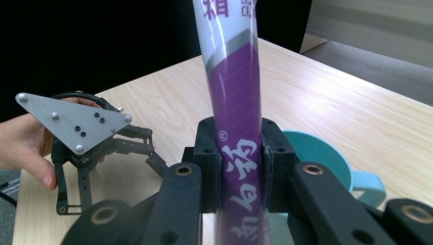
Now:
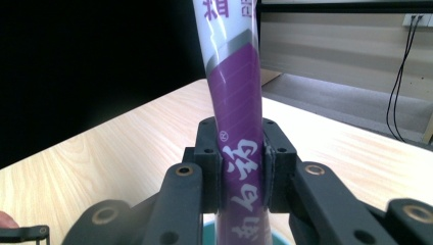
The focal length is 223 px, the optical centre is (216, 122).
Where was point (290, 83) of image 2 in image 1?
[335, 52]
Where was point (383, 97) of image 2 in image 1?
out of view
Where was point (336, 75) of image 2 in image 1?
[389, 46]
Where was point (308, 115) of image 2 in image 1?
[354, 79]
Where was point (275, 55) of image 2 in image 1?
[324, 20]
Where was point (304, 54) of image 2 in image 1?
[358, 21]
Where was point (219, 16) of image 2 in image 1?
moved
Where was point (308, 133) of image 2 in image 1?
[351, 94]
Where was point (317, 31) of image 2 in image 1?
out of view
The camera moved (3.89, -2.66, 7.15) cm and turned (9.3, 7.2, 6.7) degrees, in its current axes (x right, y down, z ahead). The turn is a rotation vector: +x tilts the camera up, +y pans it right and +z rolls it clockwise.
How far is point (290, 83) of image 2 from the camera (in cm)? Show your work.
Match in image 1: (335, 52)
Lens distortion: small
Without the rotation = (335, 52) rotated by (-9.3, -7.2, -6.7) degrees = (291, 82)
Parallax in x = 291 - 290 = 1 px, too small to triangulate
Depth ~ 211.9 cm
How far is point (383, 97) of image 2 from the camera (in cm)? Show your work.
Match in image 1: out of view, so can't triangulate
Depth ~ 157.4 cm
